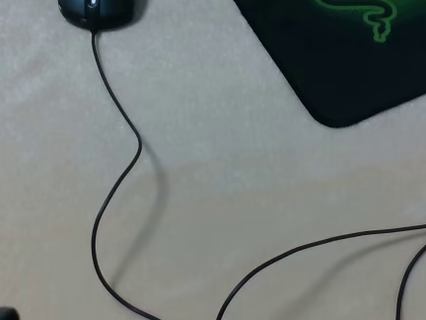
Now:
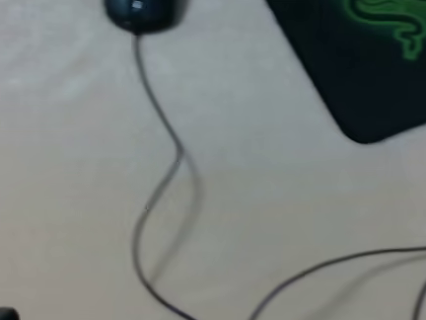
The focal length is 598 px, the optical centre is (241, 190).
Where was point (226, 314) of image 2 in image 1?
[196, 311]
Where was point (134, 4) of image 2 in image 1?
[91, 1]
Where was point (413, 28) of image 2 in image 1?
[382, 11]
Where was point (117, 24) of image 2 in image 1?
[74, 22]
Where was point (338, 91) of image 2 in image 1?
[307, 76]
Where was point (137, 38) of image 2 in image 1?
[95, 35]
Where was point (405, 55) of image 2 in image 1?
[375, 38]
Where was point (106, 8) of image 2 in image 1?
[61, 6]
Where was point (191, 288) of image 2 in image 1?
[158, 286]
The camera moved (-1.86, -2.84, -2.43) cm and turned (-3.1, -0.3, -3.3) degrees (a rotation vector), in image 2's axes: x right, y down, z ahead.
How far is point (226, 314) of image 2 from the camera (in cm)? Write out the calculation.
Match in image 1: (196, 311)
Lens distortion: small
With the camera's turn undone = (196, 311) rotated by (3.1, 0.3, 3.3) degrees = (194, 275)
Parallax in y = 275 - 314 = -39 px
Pixels from centre = 275 - 190 = 85 px
Depth = (focal length * move down - pixels from centre * move ahead) / parallax = (598 * (-2.84) - 85 * (-2.43)) / (-39) = (-1698.32 - (-206.55)) / (-39) = -1491.77 / (-39) = 38.3 cm
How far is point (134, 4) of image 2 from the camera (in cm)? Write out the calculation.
Match in image 1: (91, 1)
Lens distortion: small
With the camera's turn undone = (91, 1) rotated by (3.1, 0.3, 3.3) degrees = (104, -43)
Parallax in y = -43 - 4 = -47 px
Pixels from centre = -43 - 190 = -233 px
Depth = (focal length * move down - pixels from centre * move ahead) / parallax = (598 * (-2.84) - (-233) * (-2.43)) / (-47) = (-1698.32 - 566.19) / (-47) = -2264.51 / (-47) = 48.2 cm
